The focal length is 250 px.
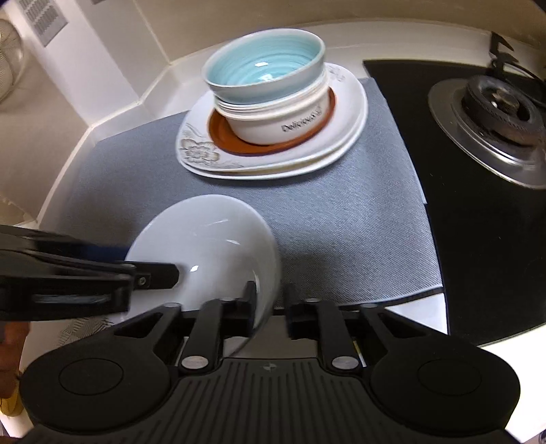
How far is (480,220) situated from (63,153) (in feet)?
1.932

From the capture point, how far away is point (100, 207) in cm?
30.6

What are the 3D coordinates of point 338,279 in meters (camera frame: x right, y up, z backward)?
(0.050, -0.038, -0.180)

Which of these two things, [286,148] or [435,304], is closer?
[435,304]

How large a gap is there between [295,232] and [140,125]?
356mm

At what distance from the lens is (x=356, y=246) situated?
18.8 cm

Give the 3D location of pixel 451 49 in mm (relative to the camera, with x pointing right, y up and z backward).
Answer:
(349, 344, -301)

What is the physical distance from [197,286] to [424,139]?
253 mm

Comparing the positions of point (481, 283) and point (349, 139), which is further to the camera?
point (349, 139)

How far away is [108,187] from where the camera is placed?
1.052ft

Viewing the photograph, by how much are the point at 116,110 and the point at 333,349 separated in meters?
0.484

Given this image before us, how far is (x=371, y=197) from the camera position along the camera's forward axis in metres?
0.201

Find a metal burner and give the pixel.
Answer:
[491, 115]

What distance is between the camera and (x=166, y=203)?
0.268 metres

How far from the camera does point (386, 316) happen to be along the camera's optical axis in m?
0.079

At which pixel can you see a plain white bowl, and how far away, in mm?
(212, 239), 166 mm

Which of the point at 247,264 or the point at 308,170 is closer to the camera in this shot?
the point at 247,264

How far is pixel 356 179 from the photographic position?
21.4cm

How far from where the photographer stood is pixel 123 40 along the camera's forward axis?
285 mm
